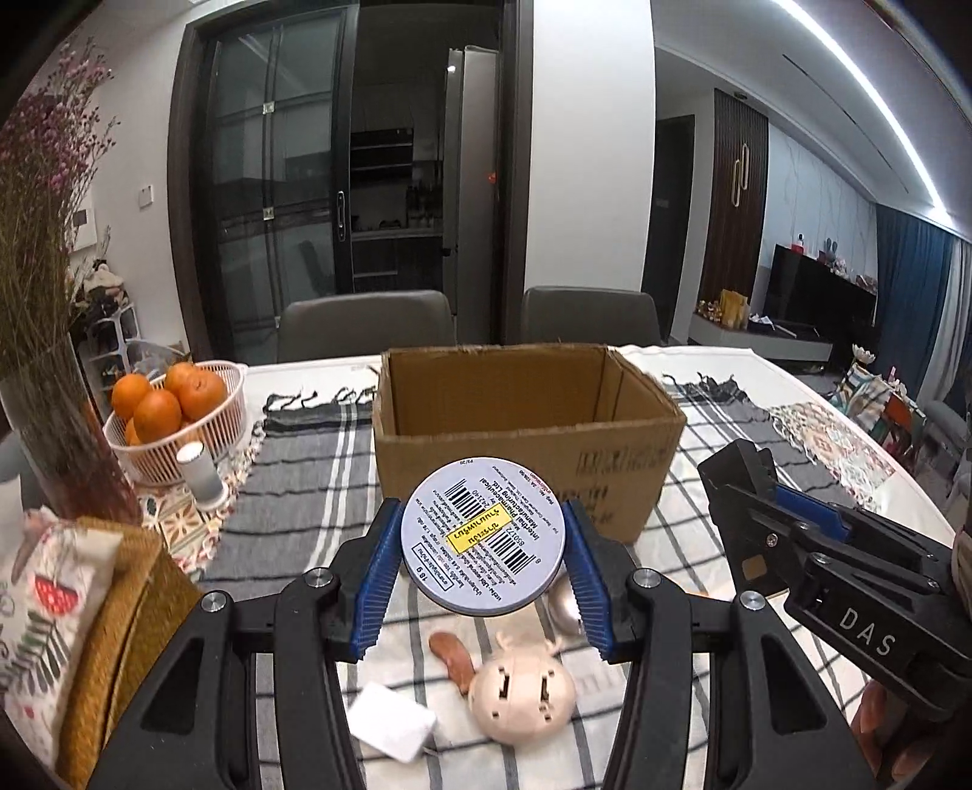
What would you say the width of the round tin is? Use m.
Answer:
0.047
Between the round tin and the cardboard box, which is nearer the lens?
Answer:
round tin
